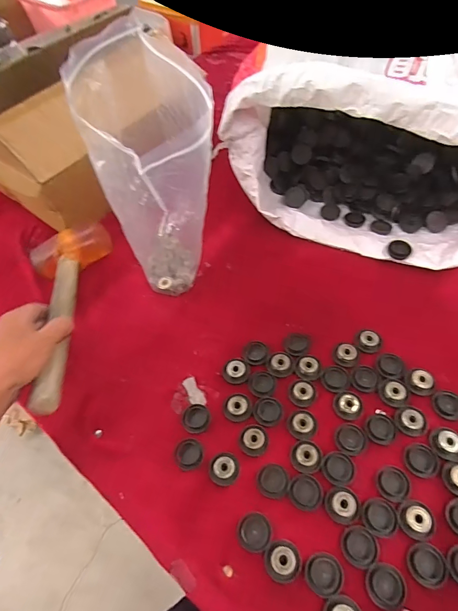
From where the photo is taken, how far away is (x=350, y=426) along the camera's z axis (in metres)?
0.41

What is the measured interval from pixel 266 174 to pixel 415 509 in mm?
516

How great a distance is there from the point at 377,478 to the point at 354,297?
9.14 inches

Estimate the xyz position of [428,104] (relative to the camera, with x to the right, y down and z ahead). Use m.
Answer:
(0.238, -0.239, 0.448)

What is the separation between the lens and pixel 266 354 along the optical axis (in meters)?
0.47

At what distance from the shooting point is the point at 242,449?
1.349 feet

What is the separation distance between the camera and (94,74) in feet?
1.36

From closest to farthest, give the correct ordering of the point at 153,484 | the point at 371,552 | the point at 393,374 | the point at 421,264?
the point at 371,552 → the point at 153,484 → the point at 393,374 → the point at 421,264

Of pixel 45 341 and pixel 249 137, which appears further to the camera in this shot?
pixel 249 137

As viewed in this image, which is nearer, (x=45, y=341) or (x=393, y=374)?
(x=45, y=341)

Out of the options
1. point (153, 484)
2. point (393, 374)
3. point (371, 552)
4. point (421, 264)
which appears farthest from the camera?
point (421, 264)

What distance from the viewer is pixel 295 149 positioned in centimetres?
63.2

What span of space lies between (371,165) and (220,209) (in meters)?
0.25

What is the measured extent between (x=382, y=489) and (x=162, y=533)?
0.22m

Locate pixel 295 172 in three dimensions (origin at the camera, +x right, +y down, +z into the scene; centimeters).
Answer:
(11.3, -22.5, 63.6)

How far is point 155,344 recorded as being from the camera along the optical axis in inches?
19.46

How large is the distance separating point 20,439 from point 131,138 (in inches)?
40.15

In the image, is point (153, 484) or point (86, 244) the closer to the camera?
point (153, 484)

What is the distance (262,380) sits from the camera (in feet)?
1.49

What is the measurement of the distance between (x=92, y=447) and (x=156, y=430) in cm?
7.2

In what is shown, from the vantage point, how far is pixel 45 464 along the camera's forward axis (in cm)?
109.7

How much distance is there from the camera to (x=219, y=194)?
23.78 inches

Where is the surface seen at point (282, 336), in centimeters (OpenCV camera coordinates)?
(7.0, 4.1, 49.5)
